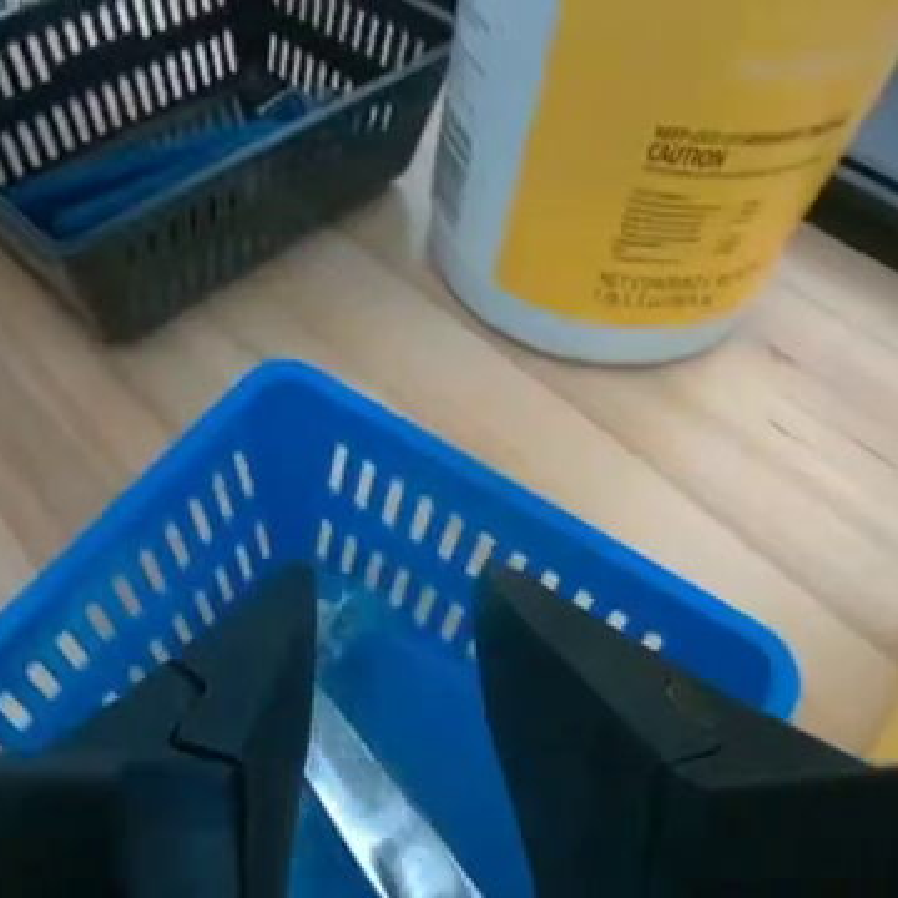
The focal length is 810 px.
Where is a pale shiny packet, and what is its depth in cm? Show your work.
Position in the image: (367, 799)
Endpoints: (343, 839), (404, 791)
Size in the image = sqrt((404 - 343)^2 + (839 - 791)^2) = 78 px
True size: about 1.5 cm
Distance = focal length * true size / size in the image = 810 * 1.5 / 78 = 15.6 cm
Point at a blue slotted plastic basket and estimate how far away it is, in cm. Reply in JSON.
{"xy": [290, 407], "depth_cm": 16.5}
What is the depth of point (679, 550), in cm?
20.9
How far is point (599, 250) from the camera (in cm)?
20.9
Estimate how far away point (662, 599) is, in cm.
13.8
